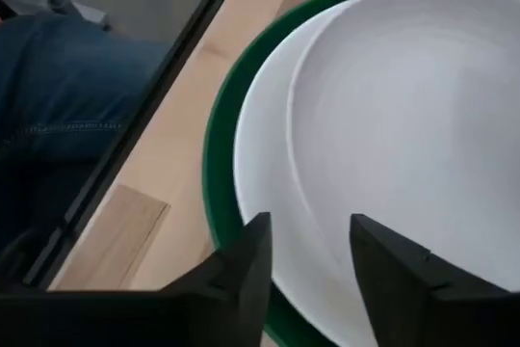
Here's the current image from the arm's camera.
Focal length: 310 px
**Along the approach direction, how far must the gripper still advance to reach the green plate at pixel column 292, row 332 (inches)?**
0.4 inches

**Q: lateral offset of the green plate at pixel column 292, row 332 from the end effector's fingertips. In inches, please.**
0.3 inches left

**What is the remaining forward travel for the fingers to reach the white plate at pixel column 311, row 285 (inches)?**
0.7 inches

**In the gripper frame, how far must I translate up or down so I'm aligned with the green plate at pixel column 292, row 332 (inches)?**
2.4 inches down

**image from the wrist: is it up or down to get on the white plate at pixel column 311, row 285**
Down

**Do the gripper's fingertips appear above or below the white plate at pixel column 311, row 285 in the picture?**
Above

